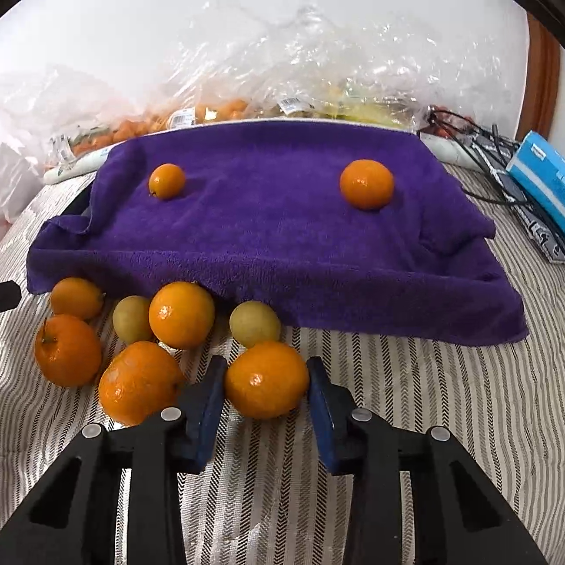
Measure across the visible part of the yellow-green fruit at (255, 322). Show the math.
Actual size ≈ 2.3 cm
Edge pixels: (230, 329), (277, 317)
Size in the image = √((277 − 230)² + (329 − 317)²) = 49 px
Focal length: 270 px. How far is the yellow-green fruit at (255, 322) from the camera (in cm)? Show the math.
Distance = focal length × actual size ÷ size in the image = 270 × 2.3 ÷ 49 = 12.7 cm
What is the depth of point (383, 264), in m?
0.15
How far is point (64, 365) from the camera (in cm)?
10.7
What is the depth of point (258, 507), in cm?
8.9
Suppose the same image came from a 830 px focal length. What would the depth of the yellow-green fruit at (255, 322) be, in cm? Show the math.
Distance = focal length × actual size ÷ size in the image = 830 × 2.3 ÷ 49 = 39.0 cm
